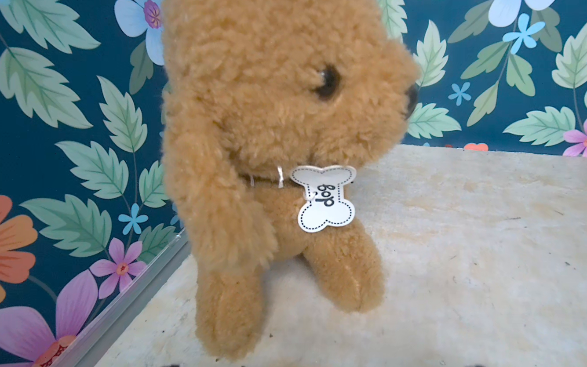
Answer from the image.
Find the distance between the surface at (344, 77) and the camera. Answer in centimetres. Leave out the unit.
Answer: 13.6
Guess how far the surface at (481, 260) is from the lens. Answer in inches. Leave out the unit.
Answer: 9.0
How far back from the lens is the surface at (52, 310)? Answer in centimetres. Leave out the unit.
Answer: 27.8
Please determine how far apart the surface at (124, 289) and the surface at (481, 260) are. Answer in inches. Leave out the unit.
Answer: 13.9
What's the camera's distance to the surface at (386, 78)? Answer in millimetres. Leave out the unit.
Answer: 134
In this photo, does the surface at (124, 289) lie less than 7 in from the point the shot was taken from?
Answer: no
